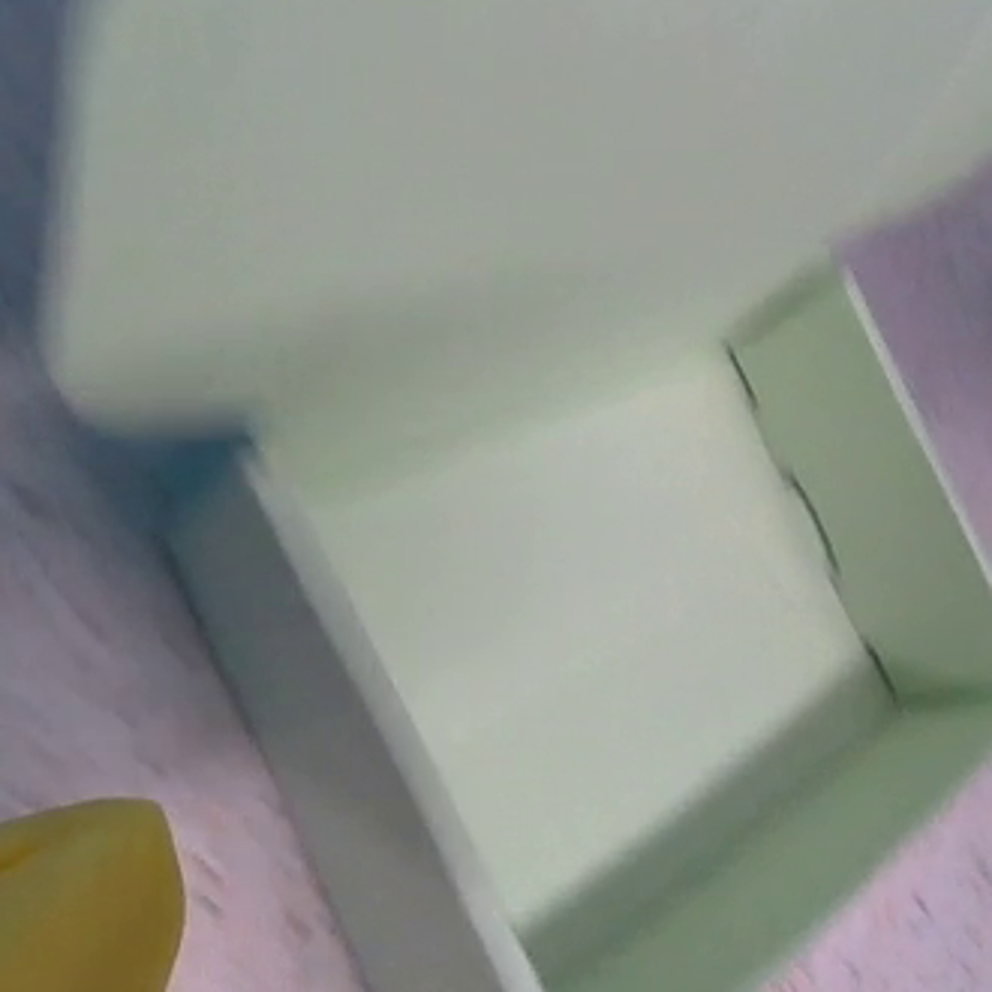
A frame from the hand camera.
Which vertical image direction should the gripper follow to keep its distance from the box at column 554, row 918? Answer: up
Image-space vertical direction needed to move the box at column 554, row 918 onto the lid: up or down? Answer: up
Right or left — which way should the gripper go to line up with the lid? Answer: left
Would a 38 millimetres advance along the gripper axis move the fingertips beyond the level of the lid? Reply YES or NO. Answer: NO
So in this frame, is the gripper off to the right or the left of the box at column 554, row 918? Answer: right
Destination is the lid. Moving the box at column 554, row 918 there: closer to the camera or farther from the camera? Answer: closer
